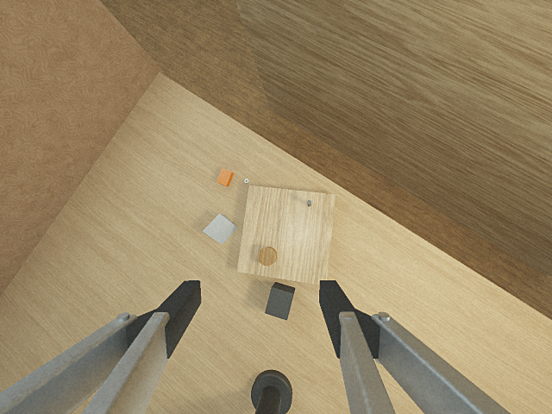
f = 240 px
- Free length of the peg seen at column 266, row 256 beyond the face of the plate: 25 millimetres
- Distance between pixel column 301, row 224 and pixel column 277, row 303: 173 millimetres
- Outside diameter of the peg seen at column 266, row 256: 39 millimetres
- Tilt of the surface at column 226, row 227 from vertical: 49°
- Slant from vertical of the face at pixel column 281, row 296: 89°
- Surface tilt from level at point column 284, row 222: 0°
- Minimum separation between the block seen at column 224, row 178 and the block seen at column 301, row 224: 59 millimetres
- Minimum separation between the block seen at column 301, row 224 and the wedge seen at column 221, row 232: 22 millimetres
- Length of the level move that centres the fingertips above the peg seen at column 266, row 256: 64 millimetres
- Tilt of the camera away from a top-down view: 10°
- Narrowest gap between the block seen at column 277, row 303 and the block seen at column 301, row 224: 14 millimetres
